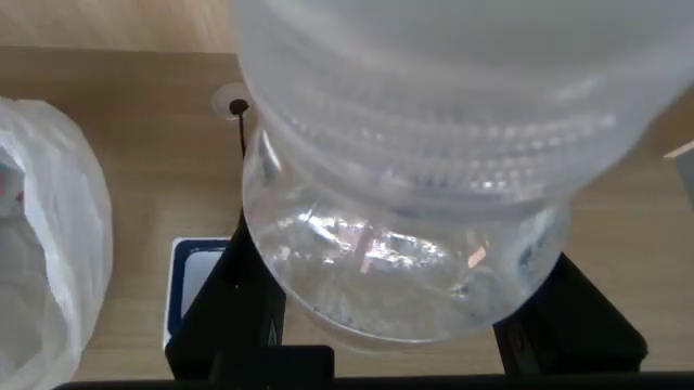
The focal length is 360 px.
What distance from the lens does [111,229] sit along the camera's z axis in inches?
16.17

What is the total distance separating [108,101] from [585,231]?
0.662 metres

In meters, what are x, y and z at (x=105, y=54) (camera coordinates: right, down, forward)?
(-0.342, -0.196, 0.494)

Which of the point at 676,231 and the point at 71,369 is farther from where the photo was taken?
the point at 676,231

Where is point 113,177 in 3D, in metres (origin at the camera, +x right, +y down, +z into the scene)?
(-0.297, -0.020, 0.443)

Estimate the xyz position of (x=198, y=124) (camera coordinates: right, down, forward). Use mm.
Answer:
(-201, -93, 477)

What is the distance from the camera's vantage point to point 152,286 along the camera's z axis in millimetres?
392

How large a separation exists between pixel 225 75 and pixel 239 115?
6.9 cm

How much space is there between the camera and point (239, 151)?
1.523 ft

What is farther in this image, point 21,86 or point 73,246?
point 21,86

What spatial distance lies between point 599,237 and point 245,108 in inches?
19.66

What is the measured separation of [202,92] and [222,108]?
40mm

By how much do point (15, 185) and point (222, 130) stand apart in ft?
0.777

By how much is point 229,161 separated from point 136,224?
133 mm

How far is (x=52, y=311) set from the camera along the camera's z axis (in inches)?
14.90

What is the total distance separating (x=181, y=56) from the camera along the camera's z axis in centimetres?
49.9

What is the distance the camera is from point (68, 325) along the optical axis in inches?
13.99

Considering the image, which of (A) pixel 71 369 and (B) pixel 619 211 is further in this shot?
(B) pixel 619 211

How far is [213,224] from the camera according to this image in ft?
1.396

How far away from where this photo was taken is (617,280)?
0.435m

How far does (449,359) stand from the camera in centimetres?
38.2
